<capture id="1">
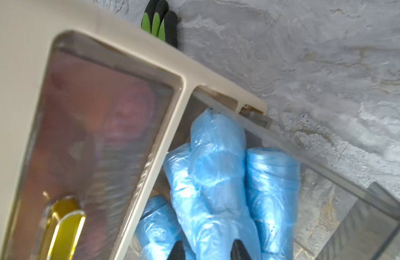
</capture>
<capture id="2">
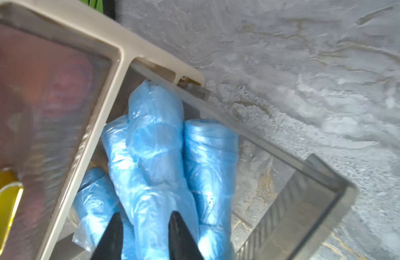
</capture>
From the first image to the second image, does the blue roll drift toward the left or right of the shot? left
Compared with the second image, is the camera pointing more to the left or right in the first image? left
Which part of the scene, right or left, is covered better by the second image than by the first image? right
